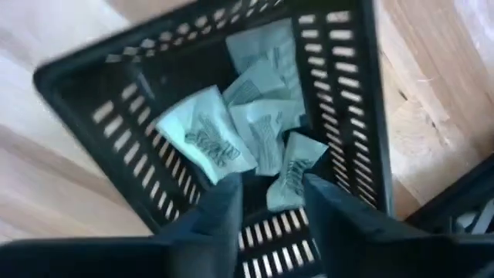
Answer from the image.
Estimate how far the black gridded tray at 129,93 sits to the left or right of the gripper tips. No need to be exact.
Looks like 69 millimeters to the left.
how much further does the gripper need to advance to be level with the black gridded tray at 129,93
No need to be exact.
Close to 24 millimeters.
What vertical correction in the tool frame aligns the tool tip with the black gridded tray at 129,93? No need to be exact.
Approximately 34 millimeters up.
